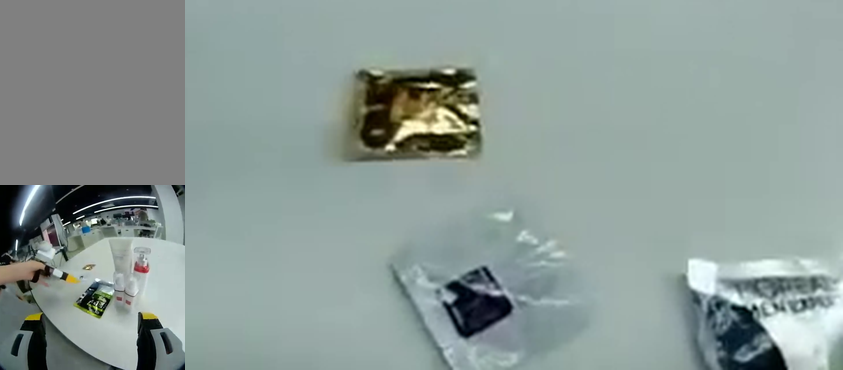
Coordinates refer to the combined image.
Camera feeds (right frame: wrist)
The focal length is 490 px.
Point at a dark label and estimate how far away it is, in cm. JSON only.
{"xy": [488, 296], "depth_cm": 18.4}
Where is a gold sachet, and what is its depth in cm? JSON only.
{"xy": [416, 114], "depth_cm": 22.8}
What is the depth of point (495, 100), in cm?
24.5
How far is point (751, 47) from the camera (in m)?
0.339
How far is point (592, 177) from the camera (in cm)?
22.8
